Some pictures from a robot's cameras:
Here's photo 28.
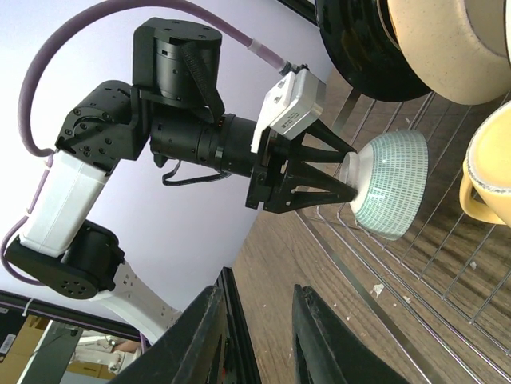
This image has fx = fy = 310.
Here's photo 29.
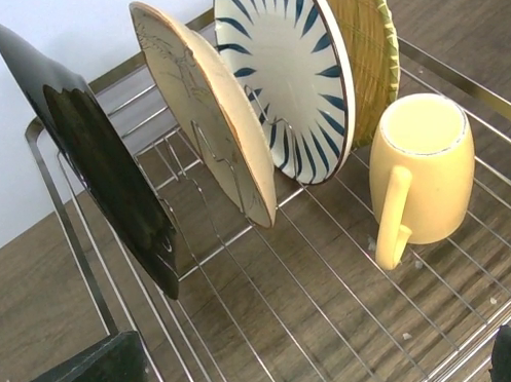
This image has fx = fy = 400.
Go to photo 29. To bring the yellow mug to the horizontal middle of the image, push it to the left.
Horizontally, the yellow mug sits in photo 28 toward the right.
